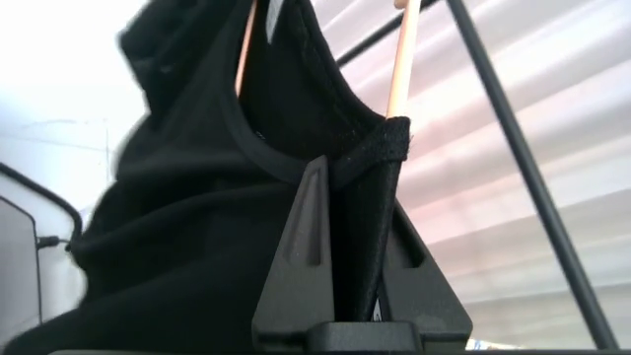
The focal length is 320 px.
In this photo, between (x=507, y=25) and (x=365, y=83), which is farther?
(x=365, y=83)

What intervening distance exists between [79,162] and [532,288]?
146.4 cm

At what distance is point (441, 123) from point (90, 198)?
120.4cm

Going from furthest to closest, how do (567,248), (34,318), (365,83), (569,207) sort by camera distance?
(365,83) > (569,207) > (34,318) > (567,248)

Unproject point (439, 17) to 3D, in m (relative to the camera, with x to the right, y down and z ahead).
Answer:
(0.441, -0.564, 1.122)

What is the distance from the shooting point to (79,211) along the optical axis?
98.9cm

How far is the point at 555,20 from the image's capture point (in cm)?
90.2

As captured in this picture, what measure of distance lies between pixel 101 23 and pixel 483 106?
1466 millimetres

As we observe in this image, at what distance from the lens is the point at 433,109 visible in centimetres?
113.6

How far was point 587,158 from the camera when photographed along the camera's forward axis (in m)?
0.842

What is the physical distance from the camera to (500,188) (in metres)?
0.972

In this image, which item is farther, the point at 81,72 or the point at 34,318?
the point at 81,72

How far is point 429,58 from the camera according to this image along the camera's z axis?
45.35 inches

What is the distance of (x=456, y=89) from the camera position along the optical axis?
42.47 inches

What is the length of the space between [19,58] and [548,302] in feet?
5.774

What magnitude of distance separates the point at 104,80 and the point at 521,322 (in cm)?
162.9

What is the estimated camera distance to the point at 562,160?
0.876 meters

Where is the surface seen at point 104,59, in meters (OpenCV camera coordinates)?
(-0.818, -0.451, 1.214)

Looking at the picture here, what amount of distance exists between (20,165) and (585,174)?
160.0 centimetres

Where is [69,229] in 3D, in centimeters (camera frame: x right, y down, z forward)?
(-74.8, 16.2, 95.1)

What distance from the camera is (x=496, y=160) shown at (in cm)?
97.9

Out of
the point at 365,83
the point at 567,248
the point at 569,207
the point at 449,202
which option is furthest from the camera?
the point at 365,83

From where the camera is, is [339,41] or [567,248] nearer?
[567,248]
